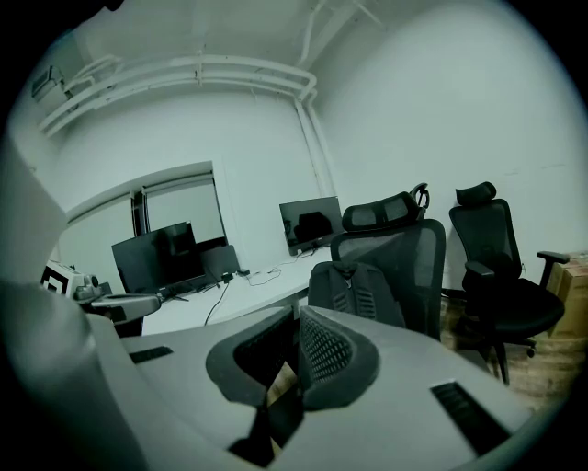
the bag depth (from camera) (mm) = 469
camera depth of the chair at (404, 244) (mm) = 507
